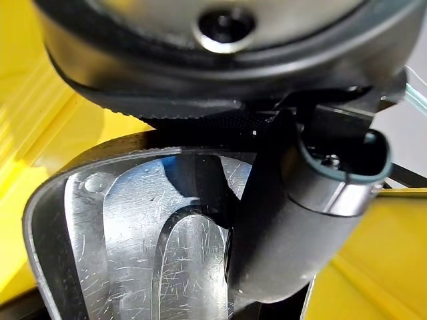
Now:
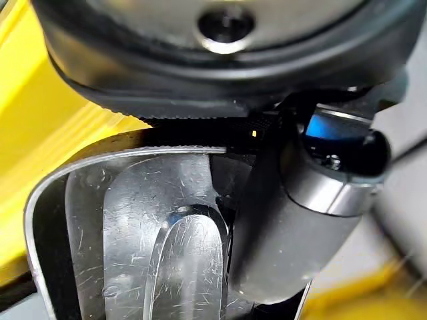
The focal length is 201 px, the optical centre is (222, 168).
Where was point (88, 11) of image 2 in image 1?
on the gripper
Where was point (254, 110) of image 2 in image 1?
on the gripper
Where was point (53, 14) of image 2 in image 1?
on the gripper
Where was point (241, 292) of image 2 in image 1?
on the gripper
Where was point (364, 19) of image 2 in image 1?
on the gripper
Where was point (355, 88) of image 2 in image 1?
on the gripper
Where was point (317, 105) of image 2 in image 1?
on the gripper
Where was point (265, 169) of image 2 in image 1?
on the gripper
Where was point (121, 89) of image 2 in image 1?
on the gripper
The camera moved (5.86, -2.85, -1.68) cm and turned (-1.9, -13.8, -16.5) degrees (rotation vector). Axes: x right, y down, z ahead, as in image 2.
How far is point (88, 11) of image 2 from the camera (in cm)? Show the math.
Same point in image 1: it moves with the camera, so can't triangulate
Depth by eye ≈ 4.1 cm
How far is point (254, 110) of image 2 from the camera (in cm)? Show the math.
Same point in image 1: it moves with the camera, so can't triangulate
Depth by eye ≈ 6.1 cm
